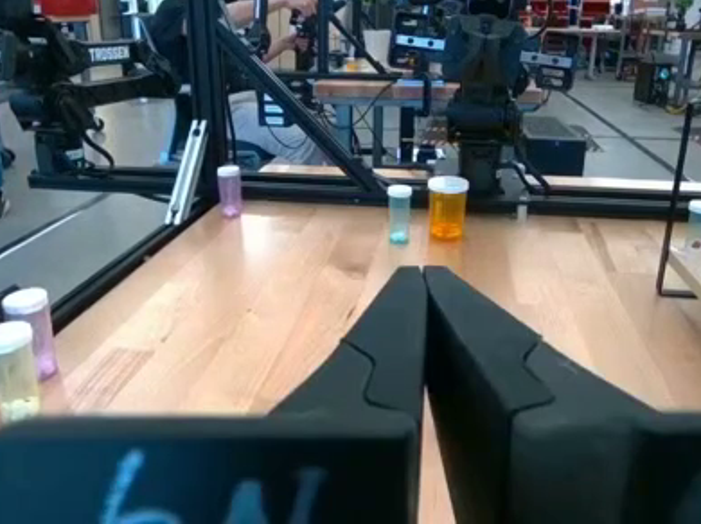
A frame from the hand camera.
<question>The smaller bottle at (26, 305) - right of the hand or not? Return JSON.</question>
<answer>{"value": false}</answer>
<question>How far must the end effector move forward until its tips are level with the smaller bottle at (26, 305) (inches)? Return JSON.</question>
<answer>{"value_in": 9.5}</answer>
